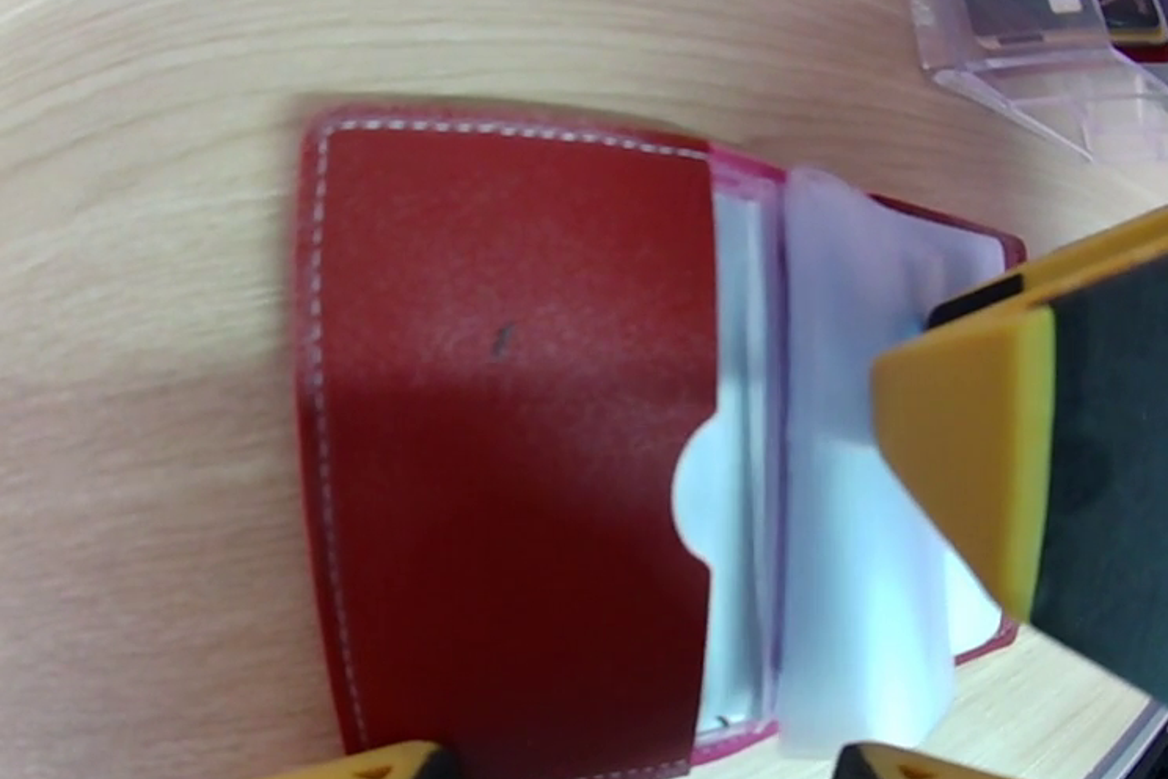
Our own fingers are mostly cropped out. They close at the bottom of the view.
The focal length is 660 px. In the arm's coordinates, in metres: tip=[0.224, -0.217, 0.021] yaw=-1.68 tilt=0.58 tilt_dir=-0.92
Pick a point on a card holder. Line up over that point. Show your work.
Card holder: pixel (503, 432)
Spot straight below the gripper: (624, 750)
Offset right in the image ~ -0.019 m
Offset up in the image ~ 0.050 m
Image right, in the arm's axes = (cos(yaw), sin(yaw)) = (cos(-1.68), sin(-1.68)) = (-0.109, -0.994)
Image up, in the arm's axes = (-sin(yaw), cos(yaw)) = (0.994, -0.109)
Move = offset right * image right + offset up * image up = -0.019 * (-0.109, -0.994) + 0.050 * (0.994, -0.109) = (0.052, 0.013) m
New position = tip + move = (0.224, -0.217) + (0.052, 0.013) = (0.276, -0.204) m
Distance to move = sqrt(0.052**2 + 0.013**2) = 0.054 m
Lined up before moving (within 0.02 m)? 0.054 >= 0.02, so no
